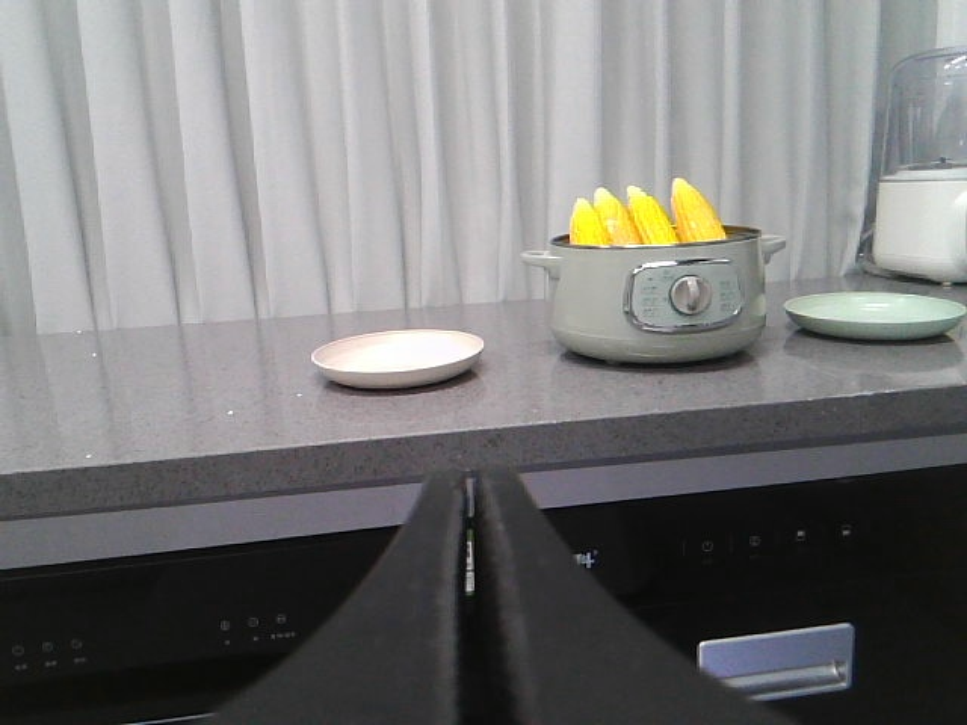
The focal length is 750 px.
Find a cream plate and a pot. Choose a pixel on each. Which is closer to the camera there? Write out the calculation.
Cream plate: at (370, 355), depth ≈ 89.4 cm
Pot: at (642, 302), depth ≈ 75.9 cm
Comparison: 75.9 < 89.4
Answer: pot
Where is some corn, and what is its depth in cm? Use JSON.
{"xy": [697, 219], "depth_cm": 88.8}
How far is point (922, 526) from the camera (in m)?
0.74
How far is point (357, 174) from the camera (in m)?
1.20
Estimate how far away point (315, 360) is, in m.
0.82
